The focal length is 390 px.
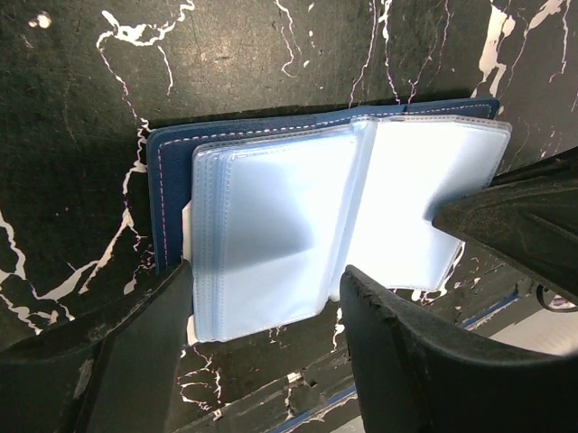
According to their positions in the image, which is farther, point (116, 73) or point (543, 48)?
point (543, 48)

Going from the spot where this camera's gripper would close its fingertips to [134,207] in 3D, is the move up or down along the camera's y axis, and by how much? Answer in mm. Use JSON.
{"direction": "up", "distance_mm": 22}

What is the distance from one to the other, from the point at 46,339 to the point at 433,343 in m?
0.073

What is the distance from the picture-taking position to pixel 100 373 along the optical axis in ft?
0.228

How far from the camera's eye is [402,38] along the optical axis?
0.144 meters

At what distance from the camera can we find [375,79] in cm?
14.8

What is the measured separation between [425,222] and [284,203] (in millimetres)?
83

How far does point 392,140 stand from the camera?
0.160m

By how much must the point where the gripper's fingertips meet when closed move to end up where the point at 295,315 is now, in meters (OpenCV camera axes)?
(0.013, 0.029, 0.040)

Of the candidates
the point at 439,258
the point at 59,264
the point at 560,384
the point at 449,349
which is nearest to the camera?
the point at 560,384

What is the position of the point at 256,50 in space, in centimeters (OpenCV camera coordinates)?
(-1.0, -5.0, 11.8)

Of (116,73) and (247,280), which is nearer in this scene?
(116,73)

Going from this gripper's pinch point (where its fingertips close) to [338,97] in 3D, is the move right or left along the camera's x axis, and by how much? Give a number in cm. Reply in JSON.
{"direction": "right", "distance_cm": 2.8}

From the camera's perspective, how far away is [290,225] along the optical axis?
153 millimetres

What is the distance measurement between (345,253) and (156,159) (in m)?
0.100

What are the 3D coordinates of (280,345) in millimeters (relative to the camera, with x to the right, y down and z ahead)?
(-5, 72, 218)

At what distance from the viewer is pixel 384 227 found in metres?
0.186

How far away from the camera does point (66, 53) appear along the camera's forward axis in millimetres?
93

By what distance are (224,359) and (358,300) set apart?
108 millimetres

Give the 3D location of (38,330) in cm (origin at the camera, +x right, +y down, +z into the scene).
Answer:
(-8.8, 4.0, 13.1)

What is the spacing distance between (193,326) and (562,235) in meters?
0.156

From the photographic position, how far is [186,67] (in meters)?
0.110

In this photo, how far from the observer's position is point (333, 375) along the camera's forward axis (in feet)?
0.913

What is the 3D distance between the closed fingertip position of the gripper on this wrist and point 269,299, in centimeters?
2.9

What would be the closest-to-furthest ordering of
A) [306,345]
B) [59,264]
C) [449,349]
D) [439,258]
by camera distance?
1. [449,349]
2. [59,264]
3. [439,258]
4. [306,345]

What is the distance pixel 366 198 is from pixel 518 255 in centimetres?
7.0
